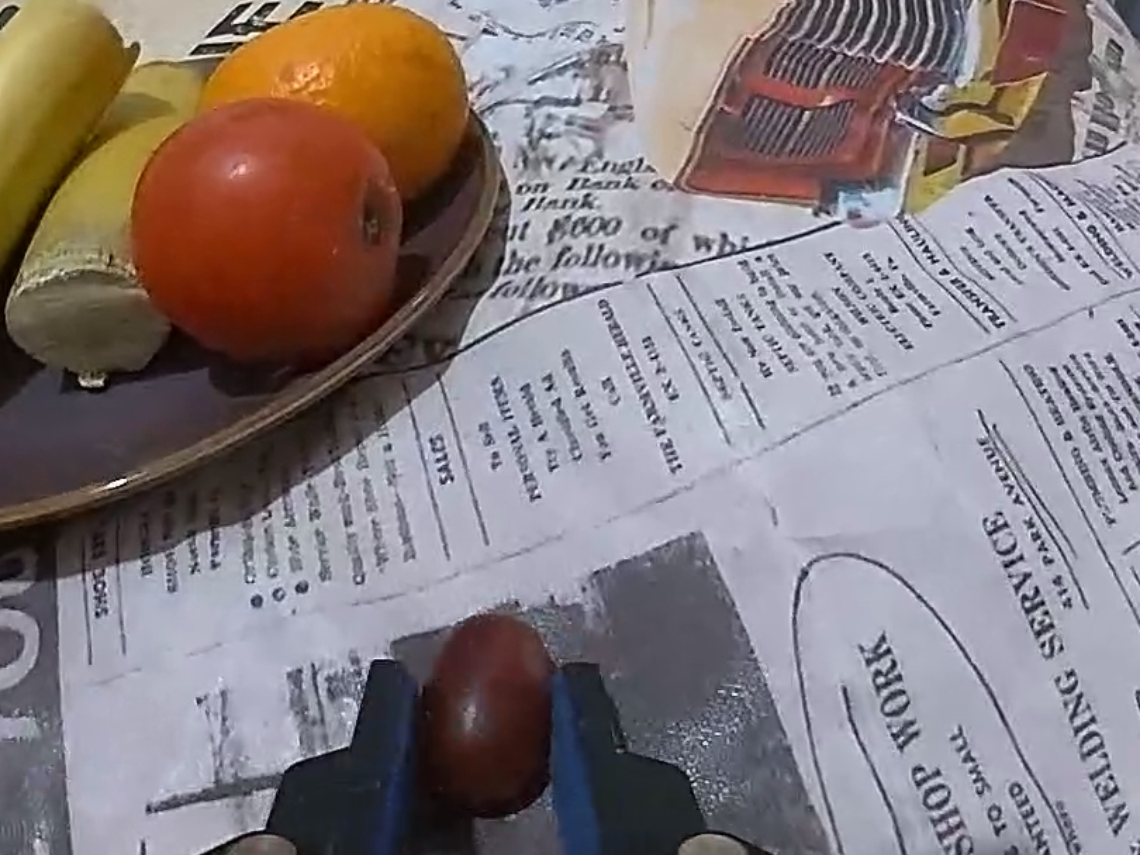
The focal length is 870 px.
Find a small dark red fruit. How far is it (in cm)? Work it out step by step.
Position in the image: (486, 702)
Opposite edges: (482, 817), (489, 613)
Apparent size = √((489 − 482)² + (817 − 613)²) = 204 px
Real size ≈ 3.0 cm
Depth = focal length × real size ÷ apparent size = 870 × 3.0 ÷ 204 = 12.8 cm
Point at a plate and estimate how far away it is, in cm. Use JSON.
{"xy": [9, 447], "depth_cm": 16.2}
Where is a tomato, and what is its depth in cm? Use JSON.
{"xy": [268, 219], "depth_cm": 13.3}
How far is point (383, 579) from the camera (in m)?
0.143
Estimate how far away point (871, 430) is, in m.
0.141
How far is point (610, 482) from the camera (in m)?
0.146
